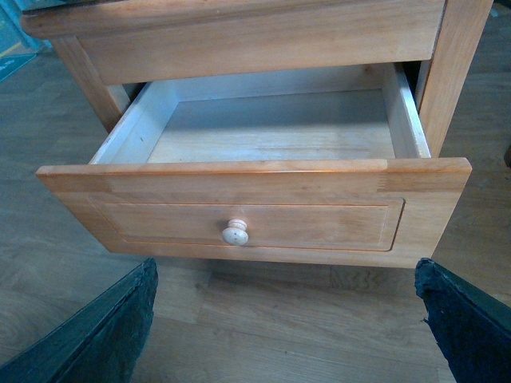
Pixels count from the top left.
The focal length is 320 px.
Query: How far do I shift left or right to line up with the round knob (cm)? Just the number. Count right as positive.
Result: -2.7
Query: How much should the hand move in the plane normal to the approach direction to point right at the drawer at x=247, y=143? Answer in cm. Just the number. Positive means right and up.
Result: (-2.0, -9.1)
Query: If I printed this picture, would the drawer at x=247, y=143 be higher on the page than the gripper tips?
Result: yes
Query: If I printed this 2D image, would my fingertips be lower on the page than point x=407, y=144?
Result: yes
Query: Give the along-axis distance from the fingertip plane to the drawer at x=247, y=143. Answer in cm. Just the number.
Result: 35.0
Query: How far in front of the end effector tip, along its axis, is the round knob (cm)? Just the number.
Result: 15.8
